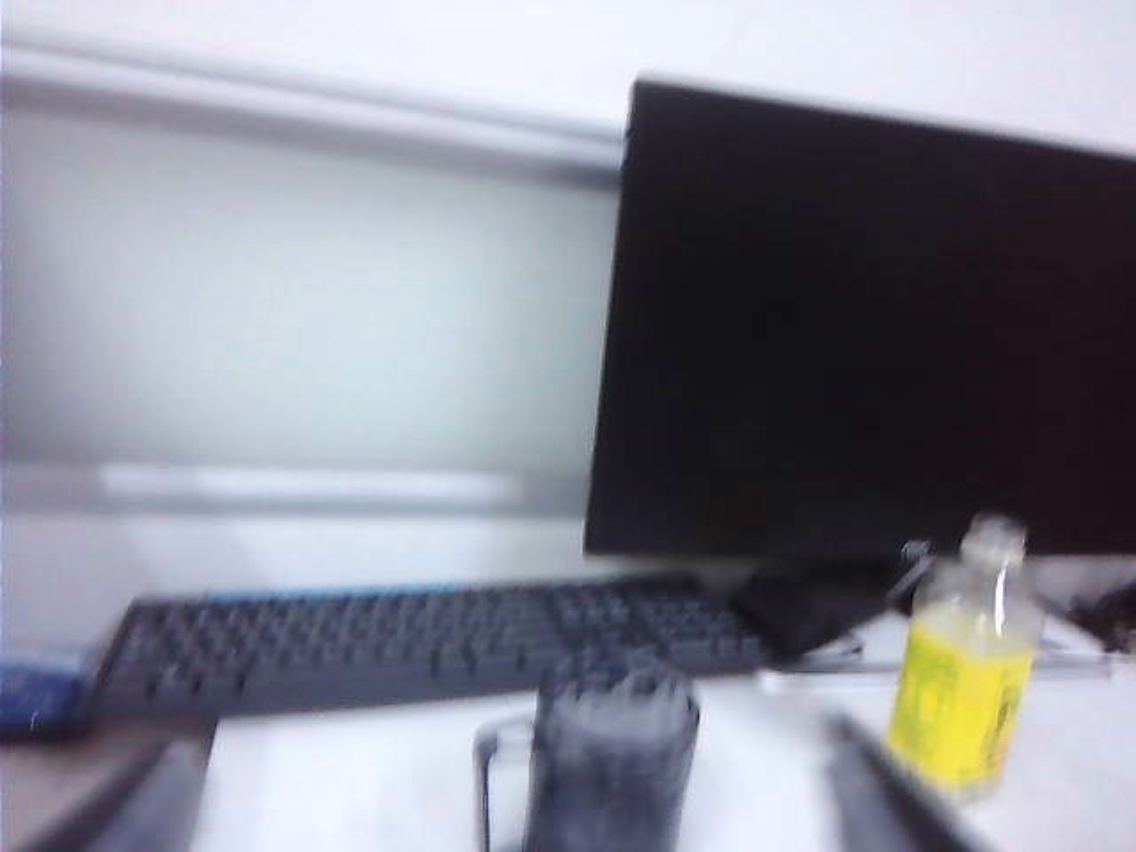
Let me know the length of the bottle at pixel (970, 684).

Around 163 millimetres long.

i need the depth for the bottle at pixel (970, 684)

Somewhere near 453 millimetres.

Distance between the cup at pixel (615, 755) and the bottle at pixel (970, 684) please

I'd say 231 millimetres.

